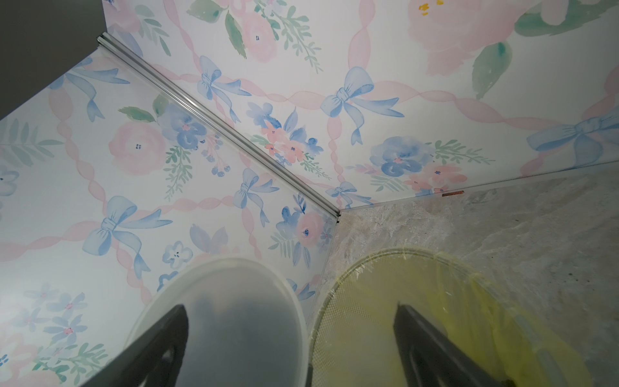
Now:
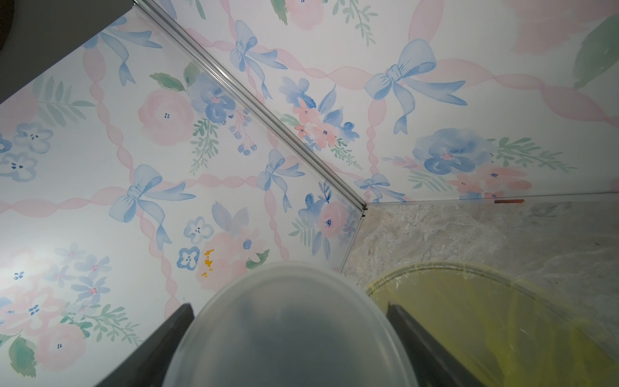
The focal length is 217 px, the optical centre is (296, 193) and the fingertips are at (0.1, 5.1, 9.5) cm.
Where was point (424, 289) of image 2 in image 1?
[379, 274]
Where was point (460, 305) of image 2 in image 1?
[407, 283]
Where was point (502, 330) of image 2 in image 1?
[437, 296]
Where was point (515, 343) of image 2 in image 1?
[446, 306]
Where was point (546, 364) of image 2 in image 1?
[466, 316]
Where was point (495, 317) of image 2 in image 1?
[430, 287]
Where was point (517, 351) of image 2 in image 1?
[449, 312]
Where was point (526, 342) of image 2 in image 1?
[452, 301]
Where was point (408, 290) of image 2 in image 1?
[367, 277]
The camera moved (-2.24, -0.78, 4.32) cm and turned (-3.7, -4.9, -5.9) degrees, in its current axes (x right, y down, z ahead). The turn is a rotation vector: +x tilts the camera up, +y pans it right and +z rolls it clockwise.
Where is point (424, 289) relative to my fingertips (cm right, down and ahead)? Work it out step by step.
In image 1: (379, 274)
Lens distortion: small
With the camera's turn undone = (379, 274) rotated by (3.7, 4.9, 5.9) degrees = (390, 270)
Shift in x = 390 − 424 = -34 px
Pixels from centre = 390 − 296 = 94 px
Depth = (focal length × move right − pixels from centre × move ahead) / shift = (217 × (-2.24) − 94 × 4.32) / (-34) = (-486.08 − 406.08) / (-34) = -892.16 / (-34) = 26.2 cm
Right of the camera ≈ 15.6 cm
Down from the camera ≈ 10.8 cm
Offset = (right, down, depth) − fingertips = (15.6, 10.8, 26.2) − (0.1, 5.1, 9.5) = (15.5, 5.7, 16.7) cm
Is that point where the fingertips would close? no
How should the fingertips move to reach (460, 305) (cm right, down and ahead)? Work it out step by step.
In image 1: (407, 283)
Lens distortion: small
With the camera's turn undone = (407, 283) rotated by (3.7, 4.9, 5.9) degrees = (419, 283)
Shift in x = 419 − 460 = -41 px
Pixels from centre = 419 − 296 = 123 px
Depth = (focal length × move right − pixels from centre × move ahead) / shift = (217 × (-2.24) − 123 × 4.32) / (-41) = (-486.08 − 531.36) / (-41) = -1017.44 / (-41) = 24.8 cm
Right of the camera ≈ 18.9 cm
Down from the camera ≈ 12.0 cm
Offset = (right, down, depth) − fingertips = (18.9, 12.0, 24.8) − (0.1, 5.1, 9.5) = (18.8, 6.9, 15.3) cm
Is that point where the fingertips would close? no
